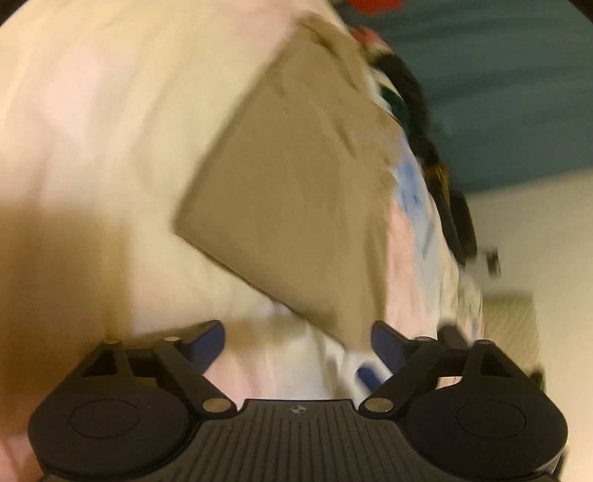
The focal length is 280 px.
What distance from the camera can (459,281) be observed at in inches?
41.09

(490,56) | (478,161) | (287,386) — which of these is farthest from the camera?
(478,161)

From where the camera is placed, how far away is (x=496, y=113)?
1265 mm

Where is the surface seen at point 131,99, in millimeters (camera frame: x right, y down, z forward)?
(-107, -97, 131)

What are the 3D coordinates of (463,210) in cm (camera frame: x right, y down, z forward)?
(119.2, -31.3, 175.4)

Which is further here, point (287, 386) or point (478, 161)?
point (478, 161)

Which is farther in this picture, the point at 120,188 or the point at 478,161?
the point at 478,161

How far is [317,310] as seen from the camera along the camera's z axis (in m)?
0.231

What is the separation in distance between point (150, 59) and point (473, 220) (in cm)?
215.9

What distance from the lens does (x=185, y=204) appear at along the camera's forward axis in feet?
0.520

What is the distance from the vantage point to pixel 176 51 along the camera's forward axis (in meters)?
0.158

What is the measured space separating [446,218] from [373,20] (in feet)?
3.780

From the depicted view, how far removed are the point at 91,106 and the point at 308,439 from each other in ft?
0.604

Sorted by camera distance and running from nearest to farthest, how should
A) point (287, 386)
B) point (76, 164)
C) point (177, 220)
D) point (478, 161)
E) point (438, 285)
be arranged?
point (76, 164), point (177, 220), point (287, 386), point (438, 285), point (478, 161)

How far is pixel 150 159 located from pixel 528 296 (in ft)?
5.892

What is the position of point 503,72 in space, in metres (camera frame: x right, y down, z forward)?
(1.201, -1.069, 1.028)

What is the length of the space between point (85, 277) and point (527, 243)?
2078 mm

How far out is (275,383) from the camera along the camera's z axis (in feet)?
0.613

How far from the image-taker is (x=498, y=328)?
1.201 metres

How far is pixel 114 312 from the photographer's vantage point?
114 mm

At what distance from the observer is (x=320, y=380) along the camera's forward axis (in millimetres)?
224

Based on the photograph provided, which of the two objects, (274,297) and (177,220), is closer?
(177,220)
